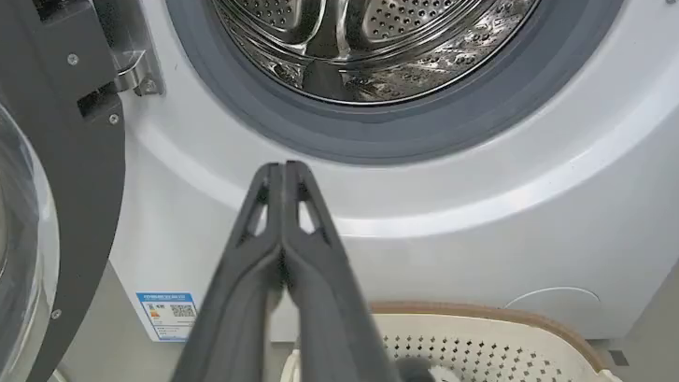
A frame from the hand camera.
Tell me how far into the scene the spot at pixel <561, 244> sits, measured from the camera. The spot at pixel <561, 244> sits about 506 millimeters away.
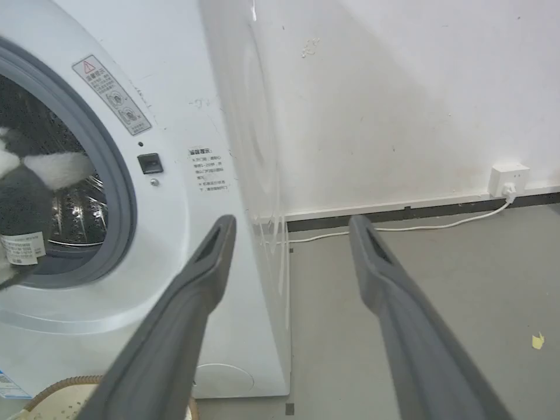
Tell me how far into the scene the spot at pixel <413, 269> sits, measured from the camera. The spot at pixel <413, 269> sits about 772 millimeters away.
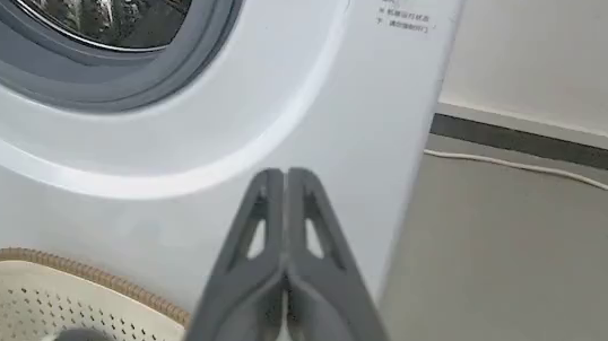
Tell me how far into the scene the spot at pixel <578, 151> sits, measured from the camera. The spot at pixel <578, 151> sits about 930 millimeters away.
